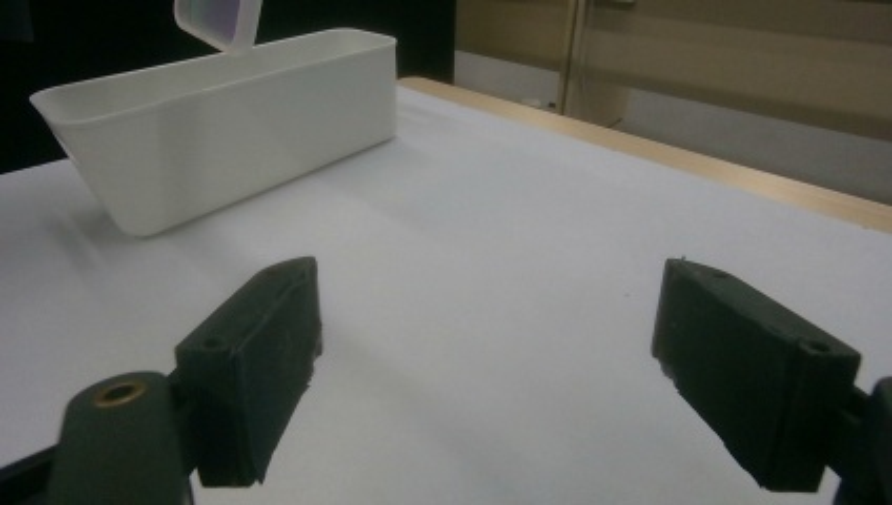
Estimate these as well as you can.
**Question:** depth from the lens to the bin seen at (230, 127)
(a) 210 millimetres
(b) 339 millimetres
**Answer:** (b)

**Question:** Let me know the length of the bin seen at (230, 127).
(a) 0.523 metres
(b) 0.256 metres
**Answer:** (b)

